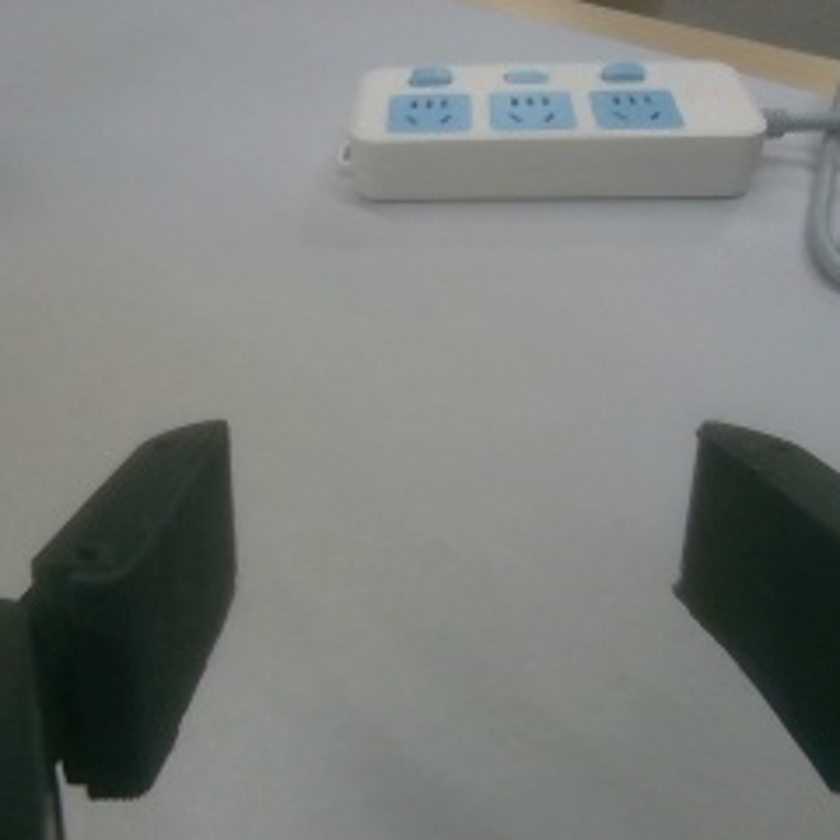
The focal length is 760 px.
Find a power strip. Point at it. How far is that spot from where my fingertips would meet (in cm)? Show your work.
Where the fingertips would meet: pixel (454, 464), depth ≈ 11.2 cm
Power strip: pixel (624, 131), depth ≈ 29.9 cm
Forward = object depth − fingertip depth = 29.9 − 11.2 = 18.7 cm
Right of the fingertips ≈ 8.2 cm
Down from the fingertips ≈ -12.0 cm
Distance = √(forward² + right² + down²) = √(18.7² + 8.2² + (-12.0)²) = 23.7 cm
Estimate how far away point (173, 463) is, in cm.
8.7
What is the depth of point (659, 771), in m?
0.168
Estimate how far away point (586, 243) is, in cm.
30.1
